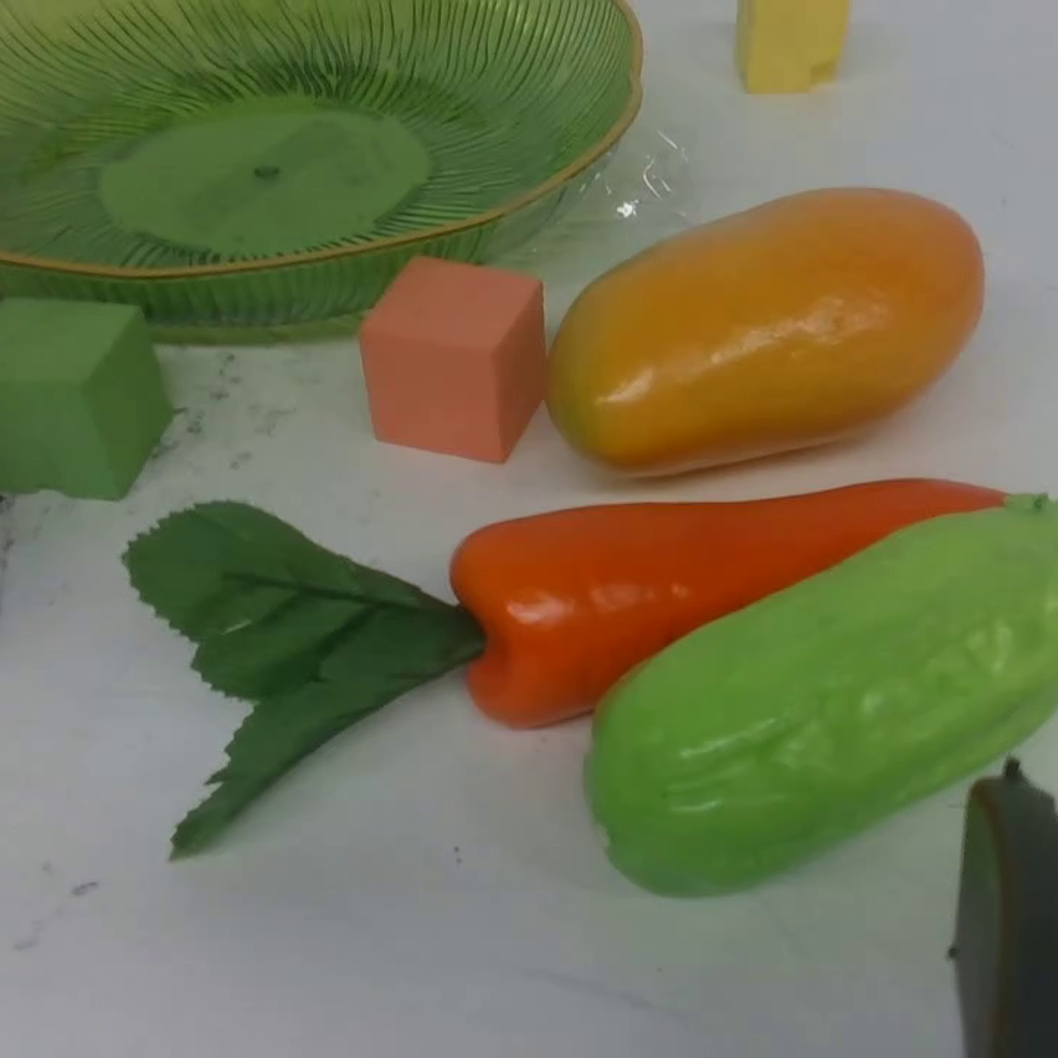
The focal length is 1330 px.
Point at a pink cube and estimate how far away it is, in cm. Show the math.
Location: (453, 343)
Edge pixels: (436, 452), (469, 265)
Size in the image = sqrt((469 - 436)**2 + (452 - 265)**2) = 190 px
Actual size ~ 4.7 cm
Depth = focal length * actual size / size in the image = 1330 * 4.7 / 190 = 32.9 cm
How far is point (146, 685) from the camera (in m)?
0.284
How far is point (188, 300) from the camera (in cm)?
34.3
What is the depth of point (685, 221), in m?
0.426
